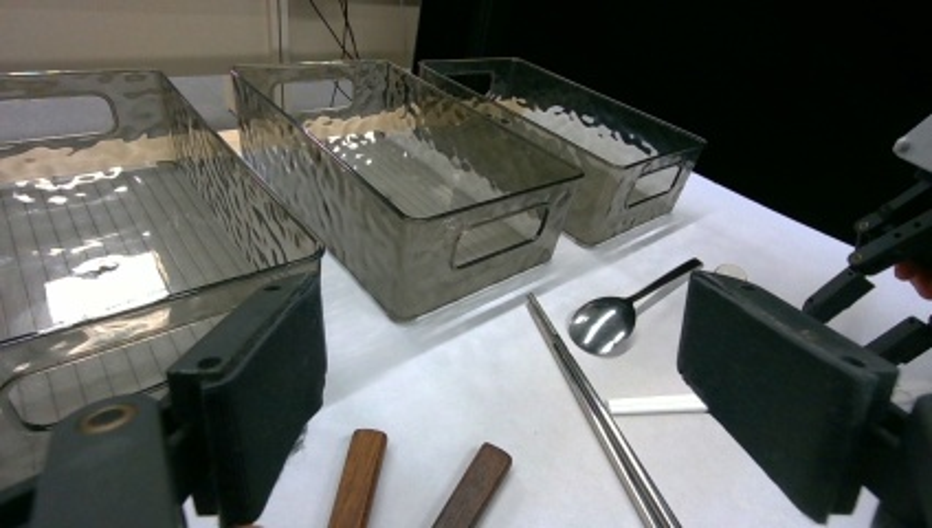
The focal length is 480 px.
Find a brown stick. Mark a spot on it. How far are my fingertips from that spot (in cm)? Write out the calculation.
Where the fingertips would meet: pixel (506, 296), depth: about 11.4 cm
Brown stick: pixel (370, 438), depth: about 21.8 cm
Forward = object depth - fingertip depth = 21.8 - 11.4 = 10.4 cm
Right of the fingertips: about -5.3 cm
Down from the fingertips: about 7.2 cm
Straight-line distance = sqrt(forward^2 + right^2 + down^2) = sqrt(10.4^2 + (-5.3)^2 + 7.2^2) = 13.7 cm
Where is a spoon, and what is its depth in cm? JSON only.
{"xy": [603, 317], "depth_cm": 31.7}
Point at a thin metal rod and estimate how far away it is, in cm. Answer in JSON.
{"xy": [651, 500], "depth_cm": 22.9}
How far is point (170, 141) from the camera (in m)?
0.379
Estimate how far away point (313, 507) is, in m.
0.200
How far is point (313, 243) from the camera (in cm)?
22.4
